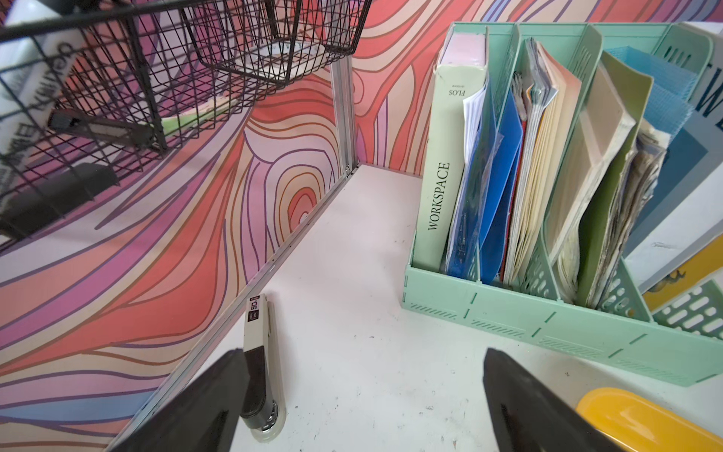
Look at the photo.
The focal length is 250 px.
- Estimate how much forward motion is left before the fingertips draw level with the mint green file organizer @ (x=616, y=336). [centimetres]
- 12.4 centimetres
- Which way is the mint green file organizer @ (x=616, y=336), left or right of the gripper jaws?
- right
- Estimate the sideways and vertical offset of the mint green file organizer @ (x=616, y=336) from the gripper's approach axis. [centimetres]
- right: 26.7 centimetres; down: 13.2 centimetres
